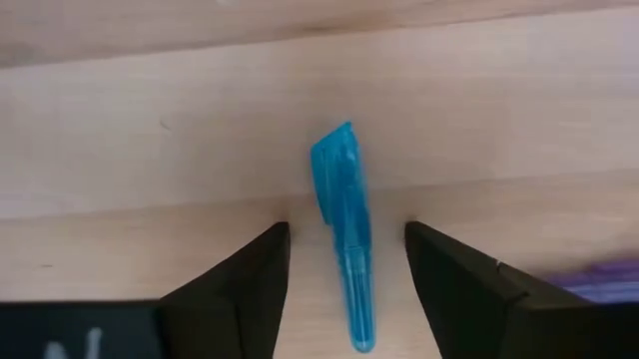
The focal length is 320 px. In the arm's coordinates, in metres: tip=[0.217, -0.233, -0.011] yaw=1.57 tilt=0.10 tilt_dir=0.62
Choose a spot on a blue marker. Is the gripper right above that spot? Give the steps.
Blue marker: at (347, 239)
Going straight down, the gripper lands at: (352, 238)
Error right in the picture ≈ -0.003 m
Error up in the picture ≈ 0.004 m
Picture right, in the arm's axes = (cos(yaw), sin(yaw)) = (cos(1.57), sin(1.57)) = (0.001, 1.000)
Picture up, in the arm's axes = (-sin(yaw), cos(yaw)) = (-1.000, 0.001)
Move = error right × picture right + error up × picture up = -0.003 × (0.001, 1.000) + 0.004 × (-1.000, 0.001) = (-0.004, -0.003) m
Target = tip + move = (0.217, -0.233) + (-0.004, -0.003) = (0.213, -0.236) m
Length of the move = √((-0.004)² + (-0.003)²) = 0.005 m
Lined up (within 0.02 m)? 0.005 < 0.02, so yes
